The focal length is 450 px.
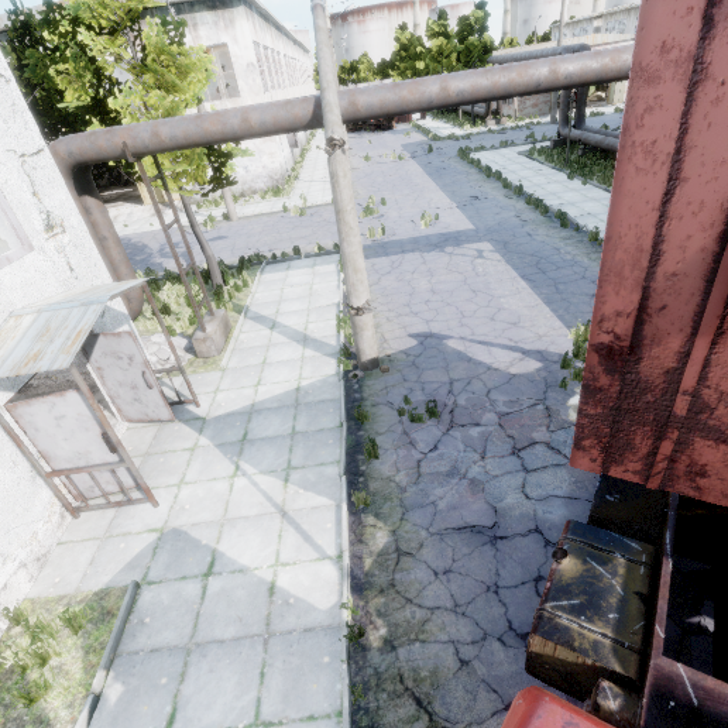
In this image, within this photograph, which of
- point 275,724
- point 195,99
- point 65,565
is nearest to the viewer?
point 275,724

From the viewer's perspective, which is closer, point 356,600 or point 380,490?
point 356,600

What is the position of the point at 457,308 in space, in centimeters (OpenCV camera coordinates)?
(264, -151, 1273)

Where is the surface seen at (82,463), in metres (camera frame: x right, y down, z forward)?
(-4.80, 1.73, 7.72)

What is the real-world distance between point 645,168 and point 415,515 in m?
5.86

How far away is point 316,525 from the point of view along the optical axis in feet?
22.8

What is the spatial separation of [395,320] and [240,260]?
8.75 meters

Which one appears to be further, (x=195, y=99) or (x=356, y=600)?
(x=195, y=99)

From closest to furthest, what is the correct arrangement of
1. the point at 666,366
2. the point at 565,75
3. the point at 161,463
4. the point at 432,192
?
the point at 666,366 < the point at 161,463 < the point at 565,75 < the point at 432,192

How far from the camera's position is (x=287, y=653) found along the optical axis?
5.34 metres

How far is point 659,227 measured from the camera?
6.75ft

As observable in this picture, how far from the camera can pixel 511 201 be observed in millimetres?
21311

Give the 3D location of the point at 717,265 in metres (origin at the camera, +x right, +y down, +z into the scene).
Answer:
(1.58, -0.43, 2.02)

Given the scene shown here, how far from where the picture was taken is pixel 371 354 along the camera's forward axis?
34.2 ft

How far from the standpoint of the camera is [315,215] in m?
24.2

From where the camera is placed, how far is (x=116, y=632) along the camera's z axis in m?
5.76

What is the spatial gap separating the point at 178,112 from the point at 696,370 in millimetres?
13305

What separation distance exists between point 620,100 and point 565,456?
50346 millimetres

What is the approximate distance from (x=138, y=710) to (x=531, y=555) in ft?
17.1

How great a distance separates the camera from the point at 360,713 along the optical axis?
4676mm

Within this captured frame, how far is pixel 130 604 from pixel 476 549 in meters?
4.93

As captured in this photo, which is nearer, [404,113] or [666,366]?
[666,366]

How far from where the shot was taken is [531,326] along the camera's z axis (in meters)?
11.3
